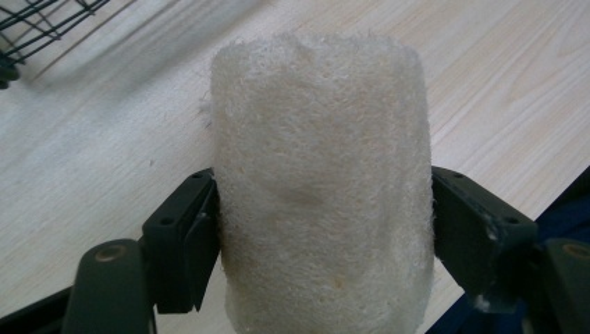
> Which lies at a shorter distance from the camera: pixel (144, 17) or pixel (526, 45)?
pixel (144, 17)
> So how far away from us is pixel (291, 227) in this picture in cm? Digits only.
7.1
> Range to pixel (209, 164) in cm? Digits only.
12.3
